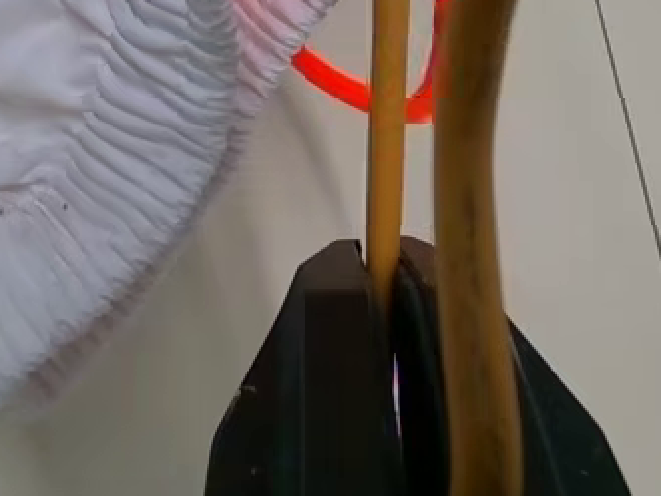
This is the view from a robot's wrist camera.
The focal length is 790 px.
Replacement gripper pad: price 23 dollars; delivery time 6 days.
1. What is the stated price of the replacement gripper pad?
23 dollars
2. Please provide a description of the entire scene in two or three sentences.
A piece of white, gathered fabric with a ruffled edge lies on the left of a pale, smooth surface, and part of a bright red-orange loop is visible near the top. Black gripper fingers extend up from the bottom, and two yellowish-brown, rod-like strips run vertically in front of the surface. A thin dark line crosses the surface on the right.
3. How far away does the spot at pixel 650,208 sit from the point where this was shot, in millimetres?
about 246mm
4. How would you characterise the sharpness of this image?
The image is somewhat soft and lacks fine detail.
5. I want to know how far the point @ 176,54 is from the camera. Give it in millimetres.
about 100mm
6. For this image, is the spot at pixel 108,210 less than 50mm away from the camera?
no
